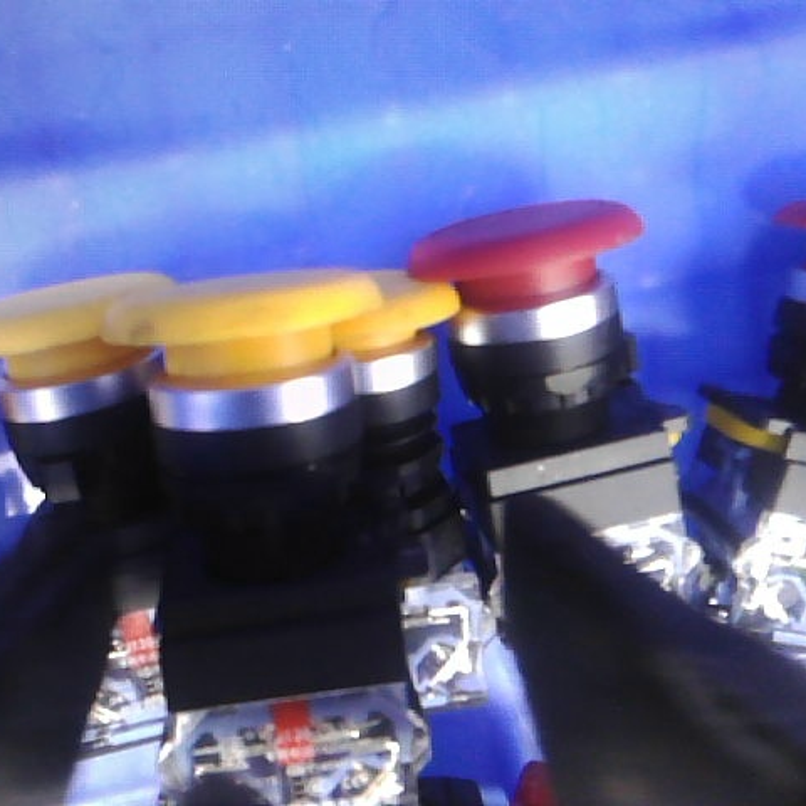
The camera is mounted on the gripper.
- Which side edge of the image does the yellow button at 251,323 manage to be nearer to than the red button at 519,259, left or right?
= left
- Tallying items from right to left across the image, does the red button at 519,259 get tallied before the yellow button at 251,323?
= yes
